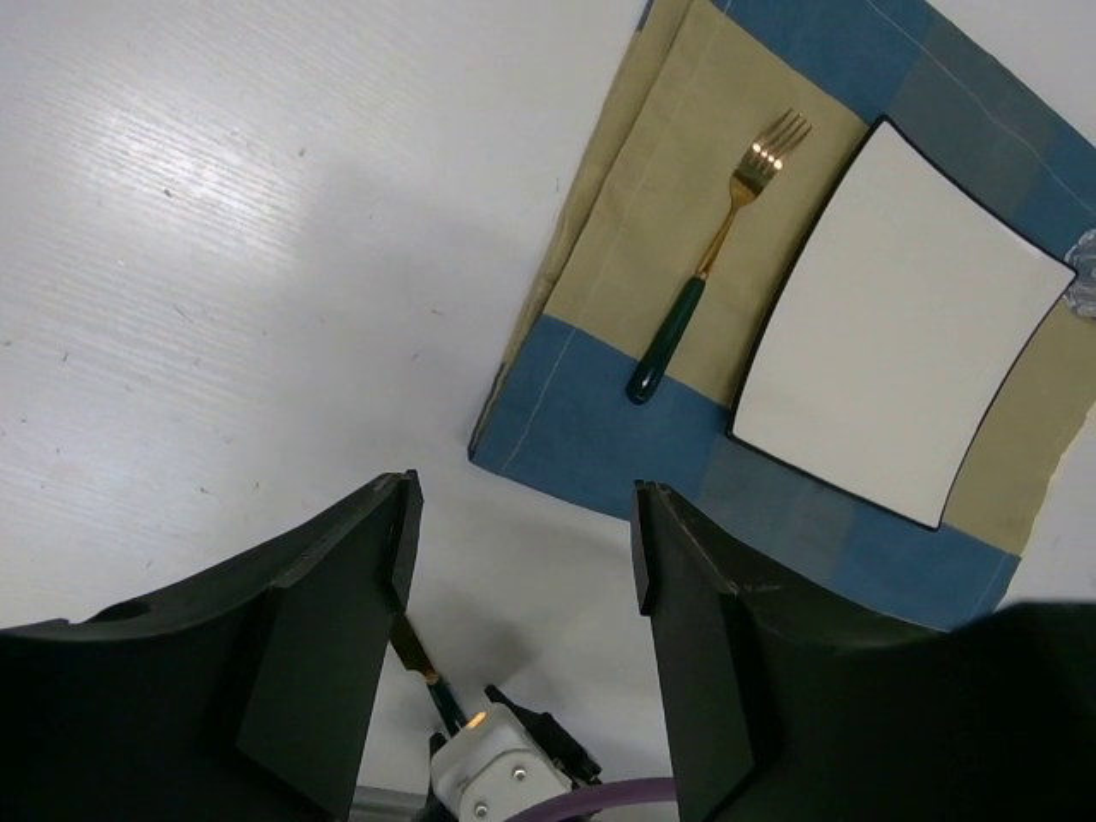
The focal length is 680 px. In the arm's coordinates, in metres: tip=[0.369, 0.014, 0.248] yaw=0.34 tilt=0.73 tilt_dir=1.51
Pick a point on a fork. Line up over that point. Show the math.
Fork: at (679, 321)
Where the gripper would land: (398, 355)
Gap right in the image ≈ 0.164 m
Gap up in the image ≈ 0.016 m
Image right, in the arm's axes = (cos(yaw), sin(yaw)) = (cos(0.34), sin(0.34)) = (0.943, 0.333)
Image up, in the arm's axes = (-sin(yaw), cos(yaw)) = (-0.333, 0.943)
Move = gap right × image right + gap up × image up = 0.164 × (0.943, 0.333) + 0.016 × (-0.333, 0.943) = (0.149, 0.070) m
Target = tip + move = (0.369, 0.014) + (0.149, 0.070) = (0.518, 0.084) m
Length of the move = √(0.149² + 0.070²) = 0.165 m
Lined up to begin with (within 0.02 m)? 0.165 ≥ 0.02, so no
